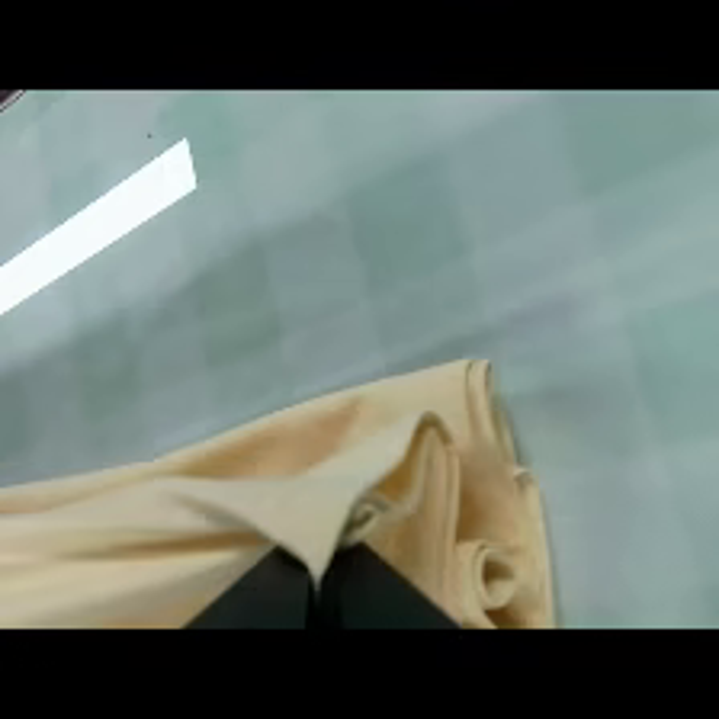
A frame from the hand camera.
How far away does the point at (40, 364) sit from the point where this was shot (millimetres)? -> Looks like 352 millimetres.
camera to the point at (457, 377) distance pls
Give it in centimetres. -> It's roughly 23 centimetres from the lens.
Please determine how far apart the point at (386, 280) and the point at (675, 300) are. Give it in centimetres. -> About 9 centimetres, straight-line.
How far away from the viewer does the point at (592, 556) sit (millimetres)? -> It's about 216 millimetres away.
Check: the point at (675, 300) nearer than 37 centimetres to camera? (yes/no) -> yes
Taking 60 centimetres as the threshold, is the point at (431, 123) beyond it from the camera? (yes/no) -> no
